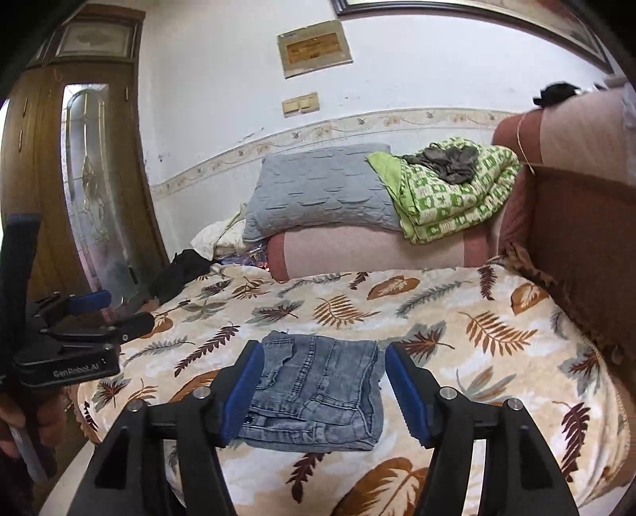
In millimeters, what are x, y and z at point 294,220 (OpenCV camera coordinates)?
(-98, -211, 856)

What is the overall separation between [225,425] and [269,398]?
27.7 centimetres

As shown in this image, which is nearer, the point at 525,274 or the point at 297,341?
the point at 297,341

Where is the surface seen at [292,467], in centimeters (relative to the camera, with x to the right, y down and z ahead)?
(-4.0, 25.1, 25.3)

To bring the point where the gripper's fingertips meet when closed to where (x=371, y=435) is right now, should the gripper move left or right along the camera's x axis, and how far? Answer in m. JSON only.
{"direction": "right", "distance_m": 0.061}

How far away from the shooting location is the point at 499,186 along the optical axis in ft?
1.916

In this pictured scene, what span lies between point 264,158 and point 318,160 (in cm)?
29.0

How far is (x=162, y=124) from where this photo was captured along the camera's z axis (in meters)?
1.080

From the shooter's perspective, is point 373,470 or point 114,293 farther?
point 114,293

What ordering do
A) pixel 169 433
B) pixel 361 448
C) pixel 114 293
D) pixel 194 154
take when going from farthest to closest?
pixel 194 154, pixel 114 293, pixel 361 448, pixel 169 433

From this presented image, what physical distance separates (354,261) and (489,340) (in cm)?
52.3

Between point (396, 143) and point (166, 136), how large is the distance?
1.368 metres

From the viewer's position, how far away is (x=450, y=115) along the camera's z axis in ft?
2.516

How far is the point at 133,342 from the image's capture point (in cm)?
58.8

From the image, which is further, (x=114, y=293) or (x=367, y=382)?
(x=114, y=293)

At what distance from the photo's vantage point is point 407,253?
0.758 m

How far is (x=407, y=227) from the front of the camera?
2.264ft

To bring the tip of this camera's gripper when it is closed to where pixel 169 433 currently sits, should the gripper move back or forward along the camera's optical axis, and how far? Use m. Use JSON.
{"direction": "back", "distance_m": 0.069}

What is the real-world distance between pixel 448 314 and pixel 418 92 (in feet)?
3.085

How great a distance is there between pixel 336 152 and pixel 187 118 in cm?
97.9

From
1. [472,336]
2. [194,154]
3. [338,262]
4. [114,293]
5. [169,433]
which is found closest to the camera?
[169,433]

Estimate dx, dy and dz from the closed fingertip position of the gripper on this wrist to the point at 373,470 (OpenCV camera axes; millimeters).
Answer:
(63, 204, 103)

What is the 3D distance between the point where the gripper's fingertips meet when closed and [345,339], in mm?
396

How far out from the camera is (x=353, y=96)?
2.774ft

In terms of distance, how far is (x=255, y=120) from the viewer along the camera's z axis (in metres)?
0.985

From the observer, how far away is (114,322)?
129 mm

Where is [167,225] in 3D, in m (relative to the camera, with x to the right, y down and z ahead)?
(-1.012, -0.354, 1.338)
